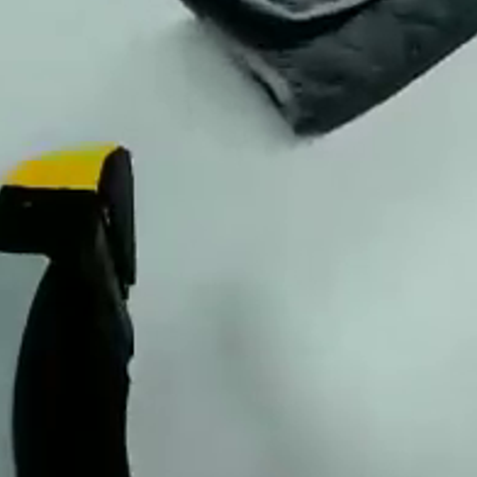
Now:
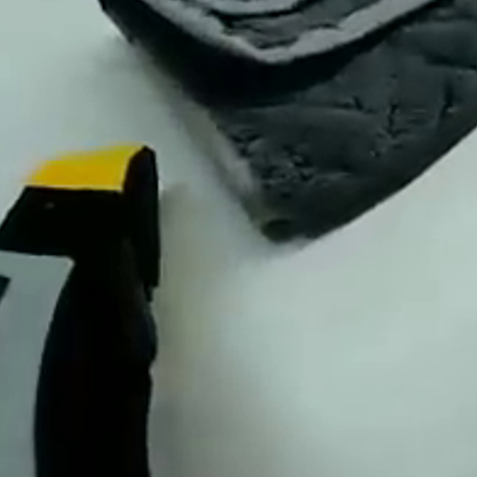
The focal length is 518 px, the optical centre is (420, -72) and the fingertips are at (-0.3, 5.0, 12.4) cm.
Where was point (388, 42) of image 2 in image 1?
[372, 9]
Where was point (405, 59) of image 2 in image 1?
[382, 19]
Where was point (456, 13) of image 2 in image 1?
out of view
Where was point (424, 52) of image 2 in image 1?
[395, 15]
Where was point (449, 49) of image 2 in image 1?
[411, 13]
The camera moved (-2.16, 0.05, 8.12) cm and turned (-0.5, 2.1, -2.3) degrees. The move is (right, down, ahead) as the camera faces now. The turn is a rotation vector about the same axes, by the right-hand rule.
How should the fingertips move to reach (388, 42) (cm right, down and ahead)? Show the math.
In image 1: (372, 9)
Lens distortion: small
With the camera's turn undone = (372, 9) rotated by (0.5, -2.1, 2.3) degrees = (350, 2)
Disparity in y = 2 − 42 = -40 px
Pixels from centre = 2 − (-72) = 74 px
Depth = (focal length × move down − pixels from centre × move ahead) ÷ disparity = (518 × 0.05 − 74 × 8.12) ÷ (-40) = (25.9 − 600.88) ÷ (-40) = -574.98 ÷ (-40) = 14.4 cm
Right of the camera = (x − centre x) × depth ÷ focal length = (388 − 420) × 14.4 ÷ 518 = -0.9 cm
Down from the camera = (y − centre y) × depth ÷ focal length = (42 − (-72)) × 14.4 ÷ 518 = 3.2 cm
From the fingertips = (right, down, depth) − fingertips = (-0.9, 3.2, 14.4) − (-0.3, 5.0, 12.4) = (-0.6, -1.8, 2.0) cm
Would the fingertips close on that exact spot? no
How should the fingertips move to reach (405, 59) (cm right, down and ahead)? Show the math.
In image 1: (382, 19)
Lens distortion: small
With the camera's turn undone = (382, 19) rotated by (0.5, -2.1, 2.3) degrees = (359, 13)
Disparity in x = 359 − 405 = -46 px
Pixels from centre = 359 − 420 = -61 px
Depth = (focal length × move right − pixels from centre × move ahead) ÷ disparity = (518 × (-2.16) − (-61) × 8.12) ÷ (-46) = (-1118.88 − (-495.32)) ÷ (-46) = -623.56 ÷ (-46) = 13.6 cm
Right of the camera = (x − centre x) × depth ÷ focal length = (405 − 420) × 13.6 ÷ 518 = -0.4 cm
Down from the camera = (y − centre y) × depth ÷ focal length = (59 − (-72)) × 13.6 ÷ 518 = 3.4 cm
From the fingertips = (right, down, depth) − fingertips = (-0.4, 3.4, 13.6) − (-0.3, 5.0, 12.4) = (-0.1, -1.6, 1.2) cm
Would the fingertips close on that exact spot? maybe
